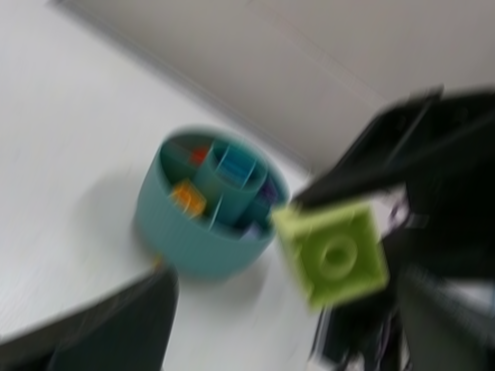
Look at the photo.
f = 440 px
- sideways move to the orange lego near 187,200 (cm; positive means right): -10.2
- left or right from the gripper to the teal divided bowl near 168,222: left
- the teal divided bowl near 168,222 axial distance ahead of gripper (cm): 18.3
